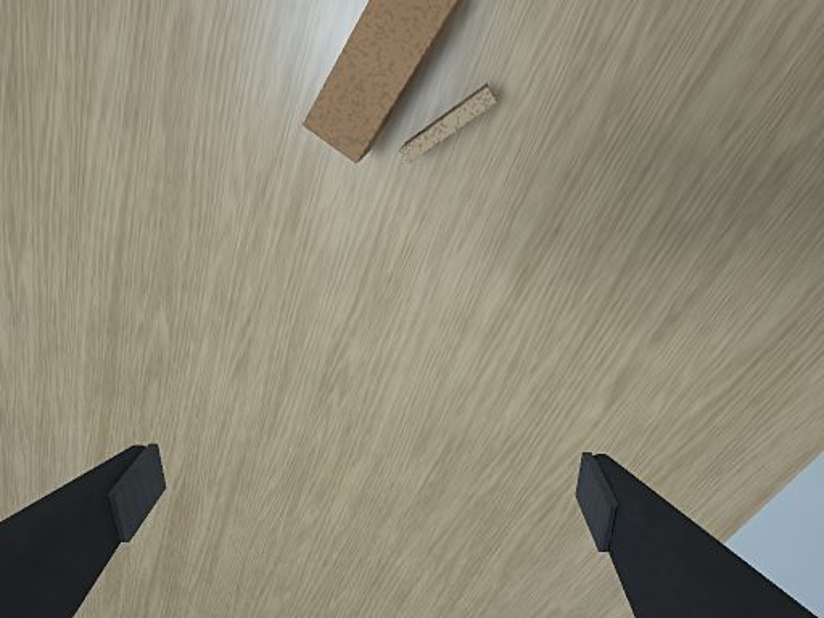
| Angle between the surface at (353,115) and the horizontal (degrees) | 0° |
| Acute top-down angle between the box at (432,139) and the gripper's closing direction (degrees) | 36° |
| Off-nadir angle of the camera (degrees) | 28° |
